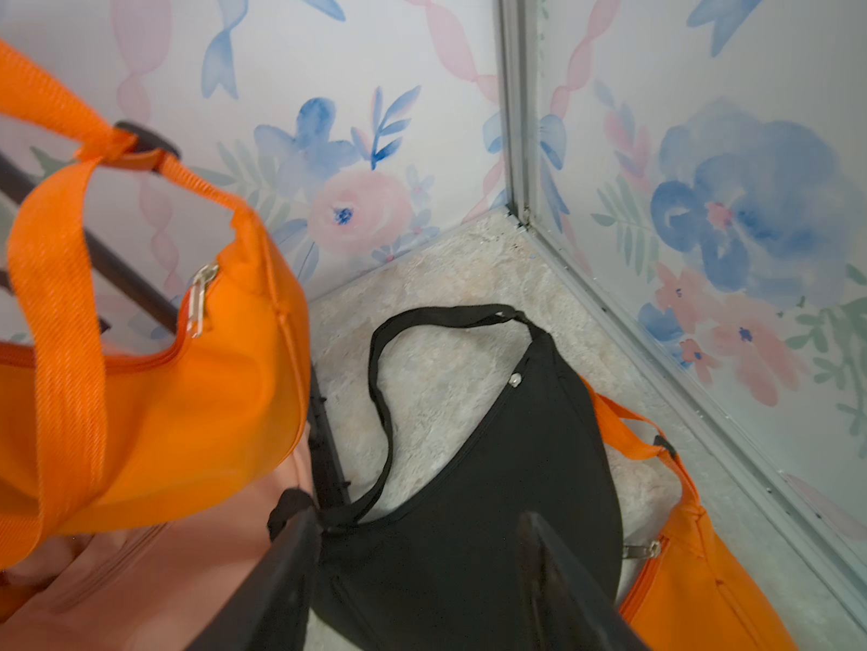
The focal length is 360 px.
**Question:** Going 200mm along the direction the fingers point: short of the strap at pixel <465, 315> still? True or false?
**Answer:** true

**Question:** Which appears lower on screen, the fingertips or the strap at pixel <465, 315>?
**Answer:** the fingertips

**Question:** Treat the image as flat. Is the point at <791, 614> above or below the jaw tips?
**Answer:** below

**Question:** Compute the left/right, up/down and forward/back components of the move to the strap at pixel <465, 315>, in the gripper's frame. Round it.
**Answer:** right: 5cm, down: 10cm and forward: 34cm

